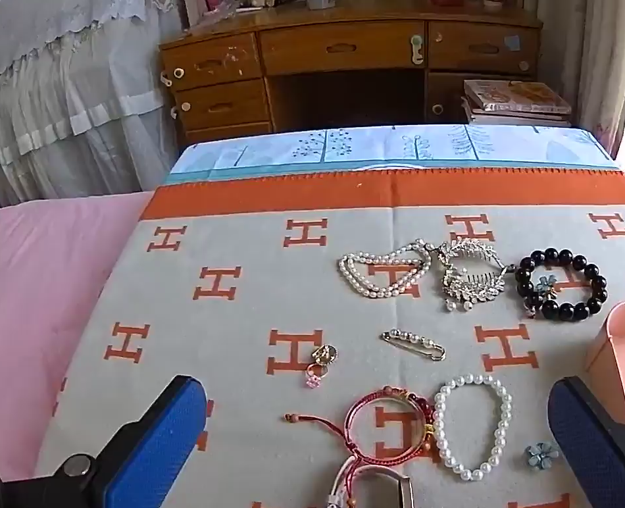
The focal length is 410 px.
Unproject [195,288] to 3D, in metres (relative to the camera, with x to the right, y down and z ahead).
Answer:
(-0.120, 0.034, 0.401)

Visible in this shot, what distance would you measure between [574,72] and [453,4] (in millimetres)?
480

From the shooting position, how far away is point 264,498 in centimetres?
24.3

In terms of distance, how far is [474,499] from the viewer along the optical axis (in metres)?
0.215

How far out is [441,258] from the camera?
1.190 ft

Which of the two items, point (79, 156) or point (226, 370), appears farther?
point (79, 156)

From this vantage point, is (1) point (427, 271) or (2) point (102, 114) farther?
(2) point (102, 114)

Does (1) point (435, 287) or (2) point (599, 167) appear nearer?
(1) point (435, 287)

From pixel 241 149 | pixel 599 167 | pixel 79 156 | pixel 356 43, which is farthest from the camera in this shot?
pixel 79 156

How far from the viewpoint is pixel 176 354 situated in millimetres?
345

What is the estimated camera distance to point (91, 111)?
1218mm

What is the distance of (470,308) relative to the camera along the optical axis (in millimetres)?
325

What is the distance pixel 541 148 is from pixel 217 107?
1064 millimetres

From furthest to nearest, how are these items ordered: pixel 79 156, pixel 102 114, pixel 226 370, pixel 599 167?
pixel 79 156, pixel 102 114, pixel 599 167, pixel 226 370

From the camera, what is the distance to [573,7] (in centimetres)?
73.4

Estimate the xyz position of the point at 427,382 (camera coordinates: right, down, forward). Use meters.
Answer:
(0.085, 0.098, 0.287)

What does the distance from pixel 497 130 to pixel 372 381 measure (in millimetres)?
449

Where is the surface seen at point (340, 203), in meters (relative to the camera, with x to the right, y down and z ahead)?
(0.032, -0.058, 0.463)

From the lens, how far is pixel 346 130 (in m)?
0.599

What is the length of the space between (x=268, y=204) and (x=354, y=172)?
0.116 meters

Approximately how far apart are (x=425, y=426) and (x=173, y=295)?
276 mm

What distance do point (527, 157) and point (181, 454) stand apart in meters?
0.542

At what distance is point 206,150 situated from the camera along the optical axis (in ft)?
2.059
